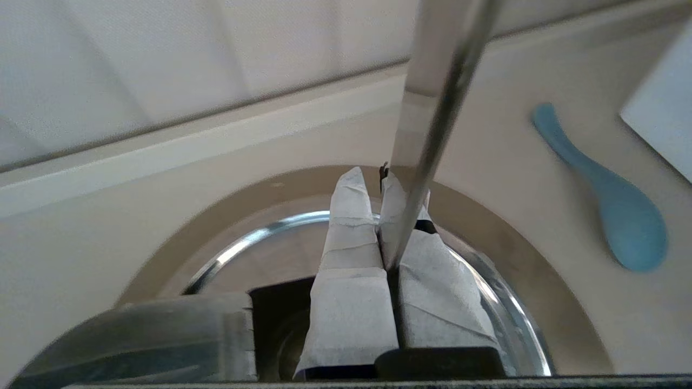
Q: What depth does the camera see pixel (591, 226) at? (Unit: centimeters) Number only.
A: 25.0
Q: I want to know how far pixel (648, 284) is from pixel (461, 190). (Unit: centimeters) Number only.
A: 13.5
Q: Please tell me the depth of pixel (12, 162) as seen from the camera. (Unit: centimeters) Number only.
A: 24.6
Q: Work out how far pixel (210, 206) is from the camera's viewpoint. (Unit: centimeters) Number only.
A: 24.8
